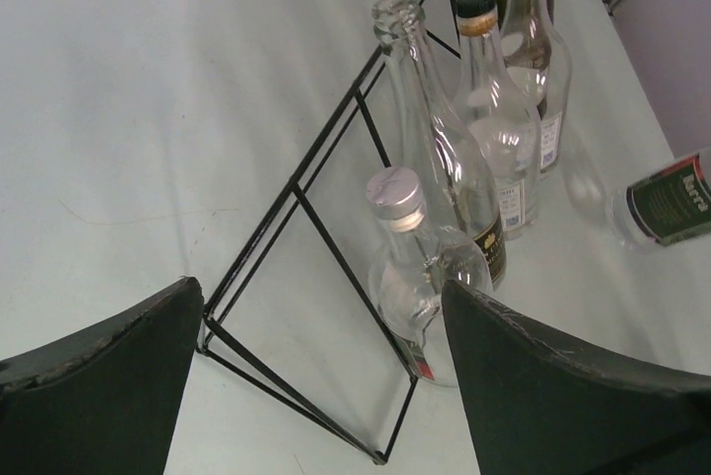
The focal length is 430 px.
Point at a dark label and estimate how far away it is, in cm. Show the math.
Pixel: (678, 212)
Opposite edges: (662, 170), (695, 236)
Apparent size = sqrt((695 - 662)^2 + (236 - 170)^2) = 74 px
Real size ≈ 8.2 cm
Depth = focal length * real size / apparent size = 430 * 8.2 / 74 = 47.6 cm
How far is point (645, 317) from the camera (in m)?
0.553
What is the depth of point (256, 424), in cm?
37.6
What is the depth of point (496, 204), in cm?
36.5
